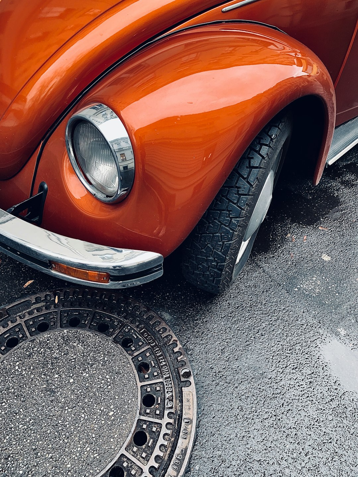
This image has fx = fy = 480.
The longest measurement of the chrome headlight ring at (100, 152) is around 18.6 centimetres.
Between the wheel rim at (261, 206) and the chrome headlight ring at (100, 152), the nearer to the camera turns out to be the chrome headlight ring.
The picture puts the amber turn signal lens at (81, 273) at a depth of 93.5 centimetres.
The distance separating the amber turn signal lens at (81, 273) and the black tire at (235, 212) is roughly 34.7 centimetres.
